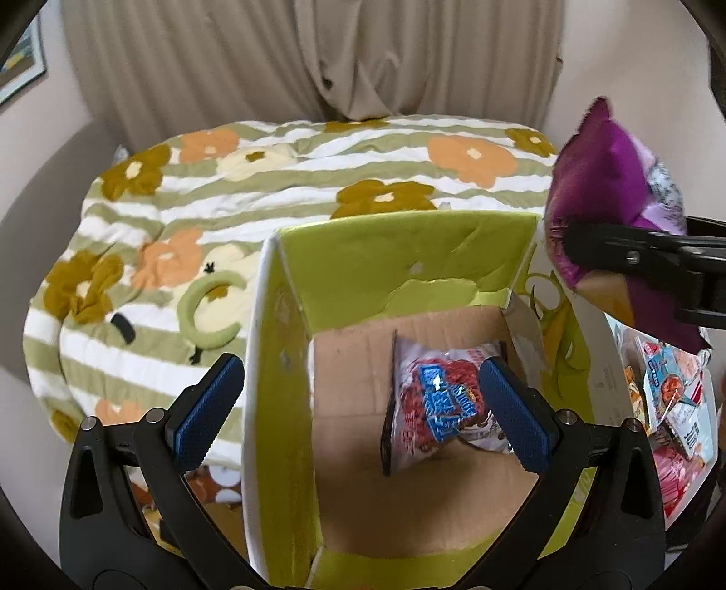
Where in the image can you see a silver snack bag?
(440, 403)

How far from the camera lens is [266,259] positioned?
0.641 ft

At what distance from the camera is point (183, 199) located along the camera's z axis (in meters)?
0.714

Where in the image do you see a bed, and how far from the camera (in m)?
(317, 181), 0.734 m

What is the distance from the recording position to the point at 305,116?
3.445 feet

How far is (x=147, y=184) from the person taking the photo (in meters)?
0.674

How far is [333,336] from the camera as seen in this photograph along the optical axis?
0.917 ft

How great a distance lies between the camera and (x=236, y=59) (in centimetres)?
76.3

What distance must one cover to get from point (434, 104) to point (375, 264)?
1164mm

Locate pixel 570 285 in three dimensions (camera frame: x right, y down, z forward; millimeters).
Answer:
(98, 3, 104)

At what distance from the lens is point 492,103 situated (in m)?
1.046

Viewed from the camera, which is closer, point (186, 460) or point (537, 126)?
point (186, 460)

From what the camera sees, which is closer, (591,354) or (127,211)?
(591,354)

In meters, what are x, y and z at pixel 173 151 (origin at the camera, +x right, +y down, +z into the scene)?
(-0.663, -0.448, 0.746)

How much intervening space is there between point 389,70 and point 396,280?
102.5cm

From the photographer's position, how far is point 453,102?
1.053 metres

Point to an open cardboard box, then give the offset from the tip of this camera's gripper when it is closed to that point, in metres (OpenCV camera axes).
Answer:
(408, 268), offset (0.044, -0.044, 0.125)

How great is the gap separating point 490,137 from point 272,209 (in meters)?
0.823

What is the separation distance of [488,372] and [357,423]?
0.166 meters

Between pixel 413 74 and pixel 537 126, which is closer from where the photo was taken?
pixel 413 74
